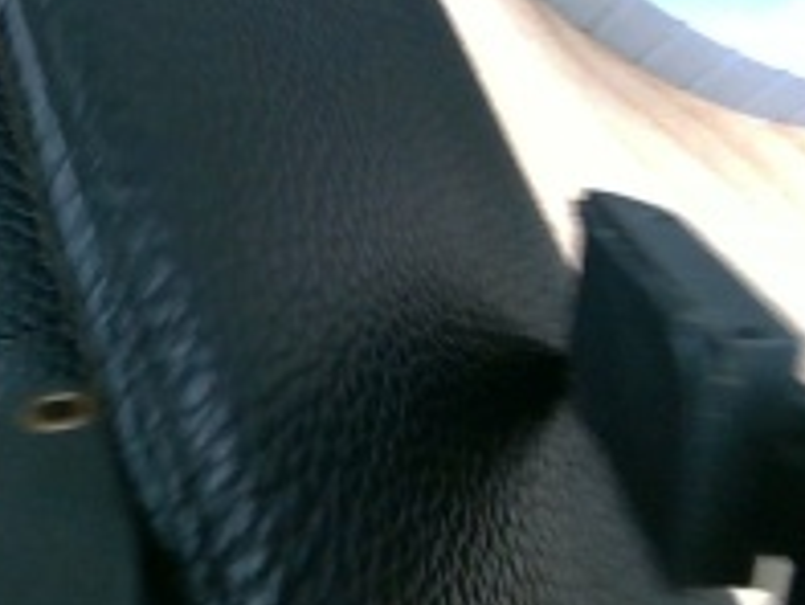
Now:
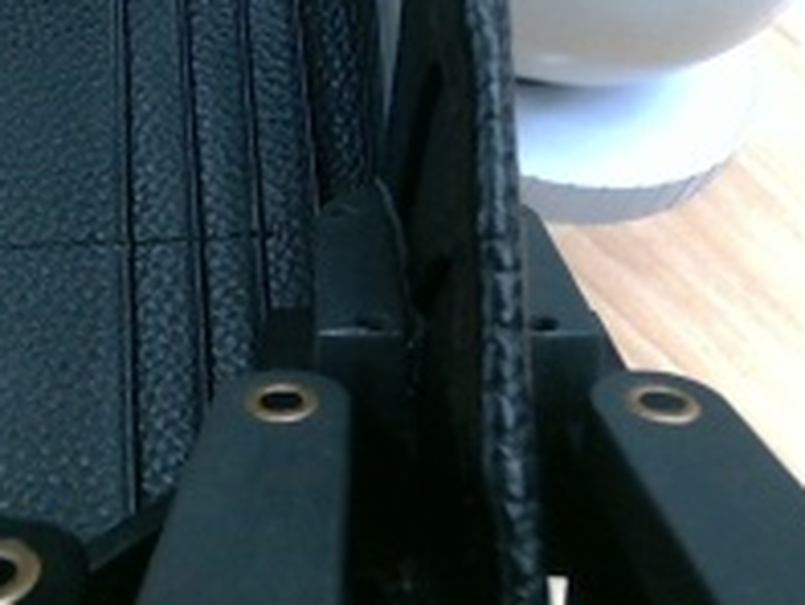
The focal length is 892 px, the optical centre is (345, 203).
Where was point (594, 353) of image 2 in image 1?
on the gripper
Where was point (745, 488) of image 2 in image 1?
on the gripper
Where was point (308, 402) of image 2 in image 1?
on the gripper
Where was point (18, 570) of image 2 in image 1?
on the gripper
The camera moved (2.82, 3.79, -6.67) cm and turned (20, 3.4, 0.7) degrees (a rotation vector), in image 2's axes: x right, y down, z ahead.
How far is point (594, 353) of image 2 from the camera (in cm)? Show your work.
Same point in image 1: it moves with the camera, so can't triangulate
Depth by eye ~ 7.8 cm
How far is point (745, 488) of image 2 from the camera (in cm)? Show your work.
Same point in image 1: it moves with the camera, so can't triangulate
Depth by eye ~ 6.1 cm
